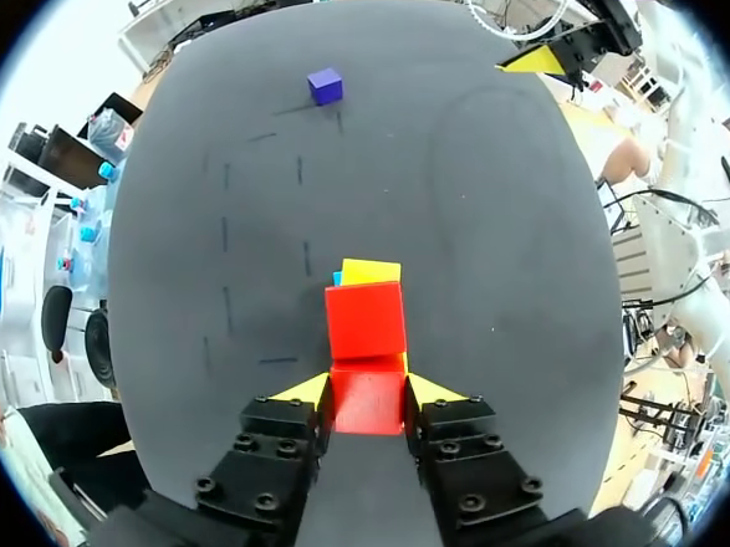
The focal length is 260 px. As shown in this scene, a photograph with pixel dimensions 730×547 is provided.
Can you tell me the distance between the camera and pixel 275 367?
0.214 meters

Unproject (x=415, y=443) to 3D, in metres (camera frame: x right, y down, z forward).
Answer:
(0.016, 0.054, 0.069)

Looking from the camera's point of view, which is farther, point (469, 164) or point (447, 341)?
point (469, 164)

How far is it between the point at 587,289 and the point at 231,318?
15.19 inches

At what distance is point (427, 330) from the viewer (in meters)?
0.219

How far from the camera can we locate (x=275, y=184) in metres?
0.239

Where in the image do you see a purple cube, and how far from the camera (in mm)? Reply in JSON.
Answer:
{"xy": [323, 86], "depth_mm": 226}

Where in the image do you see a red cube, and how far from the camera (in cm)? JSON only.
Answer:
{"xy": [367, 407], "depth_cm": 10.0}

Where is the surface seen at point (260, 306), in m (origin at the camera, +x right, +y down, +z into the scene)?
(-0.094, 0.030, 0.222)

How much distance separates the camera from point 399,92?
0.258 metres

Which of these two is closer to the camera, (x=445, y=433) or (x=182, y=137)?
(x=445, y=433)

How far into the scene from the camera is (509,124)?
0.254 meters

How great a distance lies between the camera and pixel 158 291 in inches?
8.79

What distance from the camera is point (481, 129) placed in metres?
0.251

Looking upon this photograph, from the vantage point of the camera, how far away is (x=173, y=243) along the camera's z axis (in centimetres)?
23.1

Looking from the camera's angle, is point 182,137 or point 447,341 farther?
point 182,137

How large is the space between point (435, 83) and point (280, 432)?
370mm

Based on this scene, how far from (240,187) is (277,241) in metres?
0.078

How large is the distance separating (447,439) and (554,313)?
0.237 m
